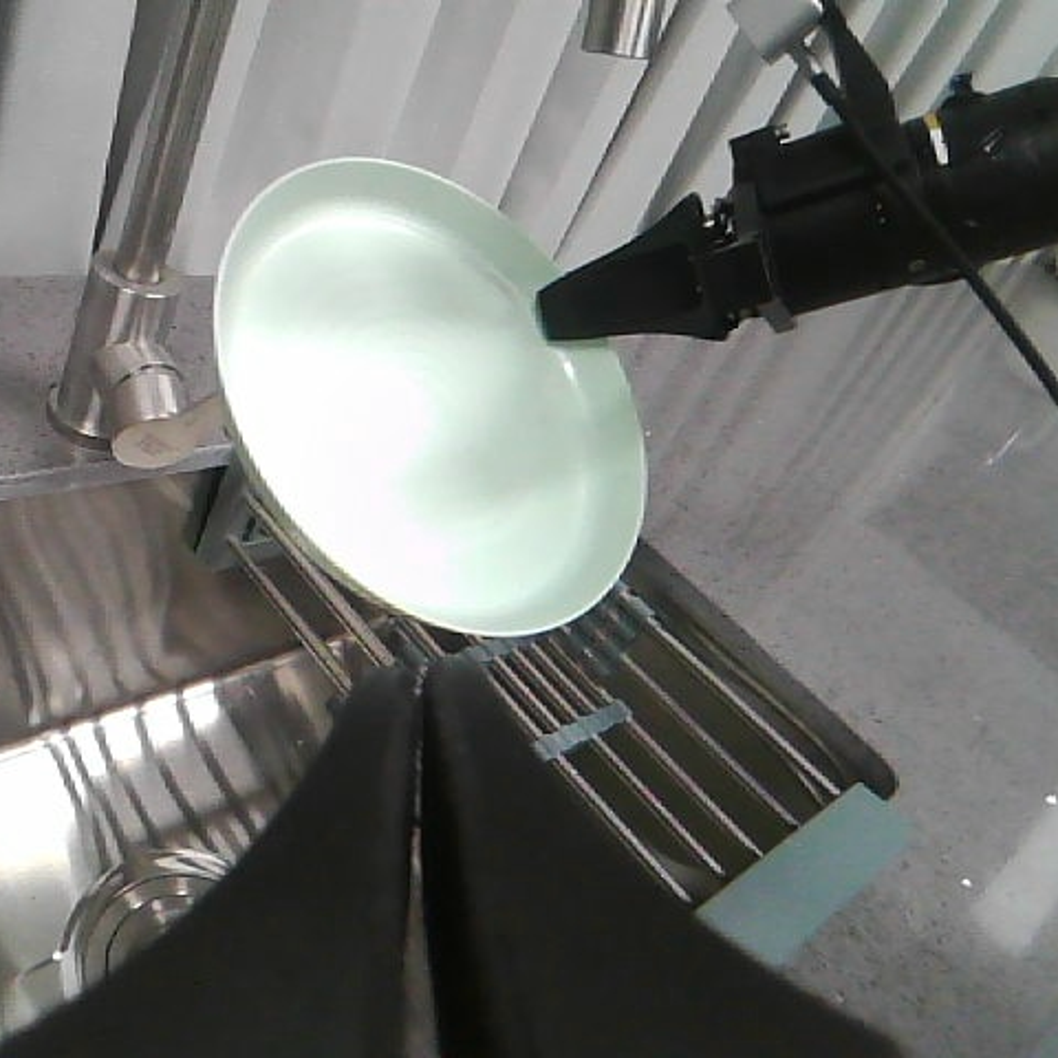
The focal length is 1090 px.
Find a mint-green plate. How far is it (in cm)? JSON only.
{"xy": [448, 457], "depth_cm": 40.2}
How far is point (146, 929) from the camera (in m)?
0.585
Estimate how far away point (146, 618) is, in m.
0.641
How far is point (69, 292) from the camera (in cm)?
65.5
